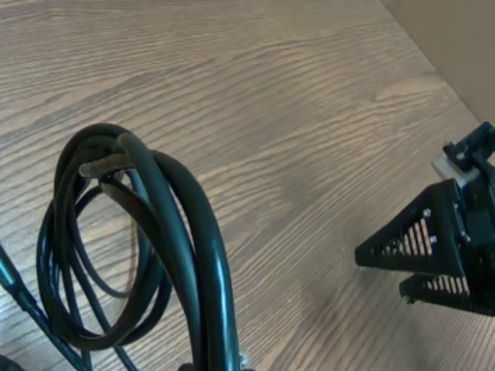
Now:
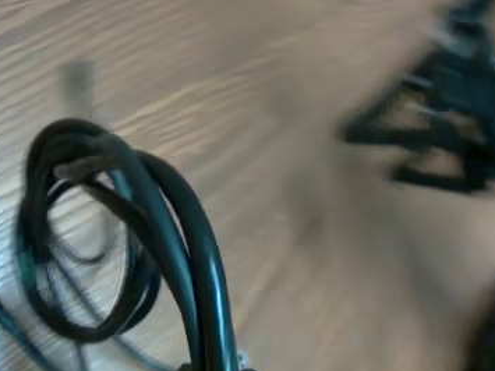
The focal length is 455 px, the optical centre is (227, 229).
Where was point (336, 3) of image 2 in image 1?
[352, 97]
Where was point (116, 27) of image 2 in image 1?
[150, 112]
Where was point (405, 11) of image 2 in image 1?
[415, 107]
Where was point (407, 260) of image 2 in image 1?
[411, 350]
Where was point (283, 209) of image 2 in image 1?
[293, 293]
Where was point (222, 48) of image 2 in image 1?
[245, 135]
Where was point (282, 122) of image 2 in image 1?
[297, 207]
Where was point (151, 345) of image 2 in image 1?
out of view
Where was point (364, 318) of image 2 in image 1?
out of view
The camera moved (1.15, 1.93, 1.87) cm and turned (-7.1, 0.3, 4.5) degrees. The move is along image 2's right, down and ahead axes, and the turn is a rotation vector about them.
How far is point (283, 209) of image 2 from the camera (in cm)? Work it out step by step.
Same point in image 1: (293, 293)
Lens distortion: small
With the camera's turn undone = (293, 293) rotated by (7.1, -0.3, -4.5) degrees = (293, 231)
Parallax in y = 231 - 209 = 22 px
Pixels from centre = 231 - 229 = 2 px
Depth = (focal length × move down - pixels from centre × move ahead) / parallax = (455 × 1.93 - 2 × 1.87) / 22 = (878.15 - 3.74) / 22 = 874.41 / 22 = 39.7 cm
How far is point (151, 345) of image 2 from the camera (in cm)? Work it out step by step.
Same point in image 1: out of view, so can't triangulate
Depth by eye ≈ 30.2 cm
